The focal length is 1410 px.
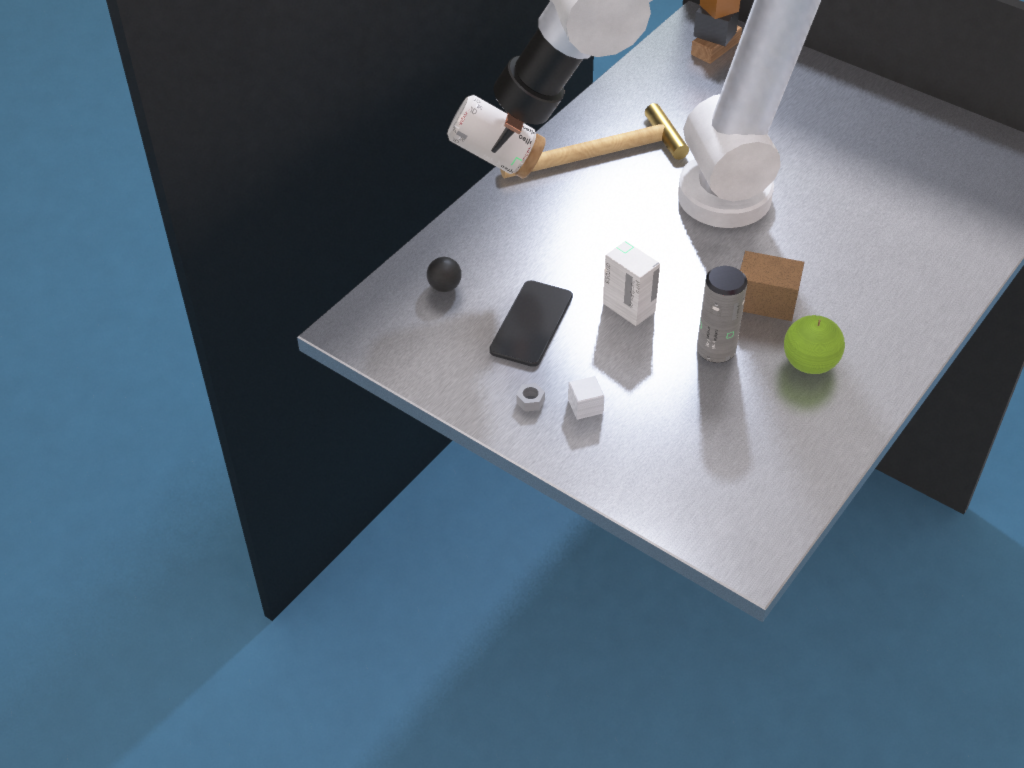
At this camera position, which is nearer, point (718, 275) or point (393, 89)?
point (718, 275)

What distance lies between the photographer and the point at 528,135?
187.0 cm

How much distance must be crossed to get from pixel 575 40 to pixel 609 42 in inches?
1.75

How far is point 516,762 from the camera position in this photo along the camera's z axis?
2.455m

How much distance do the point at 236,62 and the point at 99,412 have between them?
1.338 meters

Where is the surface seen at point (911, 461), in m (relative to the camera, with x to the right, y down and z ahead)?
(0.794, 0.154, 2.798)

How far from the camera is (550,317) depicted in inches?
75.21

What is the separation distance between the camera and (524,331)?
189.3 centimetres

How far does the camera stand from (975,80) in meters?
2.175

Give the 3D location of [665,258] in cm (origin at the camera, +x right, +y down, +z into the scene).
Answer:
(21.8, -17.8, 199.8)

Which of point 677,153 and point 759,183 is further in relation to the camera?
point 677,153

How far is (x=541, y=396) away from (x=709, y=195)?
44.4cm

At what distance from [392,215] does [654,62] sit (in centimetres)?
49.9

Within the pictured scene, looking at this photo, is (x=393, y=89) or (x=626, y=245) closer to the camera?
(x=626, y=245)

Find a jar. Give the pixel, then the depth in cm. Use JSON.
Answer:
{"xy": [485, 132], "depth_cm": 185.2}

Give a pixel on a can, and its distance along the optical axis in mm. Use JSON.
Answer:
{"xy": [721, 313], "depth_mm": 1790}

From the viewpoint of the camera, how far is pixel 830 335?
180.2 centimetres

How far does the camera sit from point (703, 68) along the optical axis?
2295 millimetres

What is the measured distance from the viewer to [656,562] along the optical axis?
107.48 inches
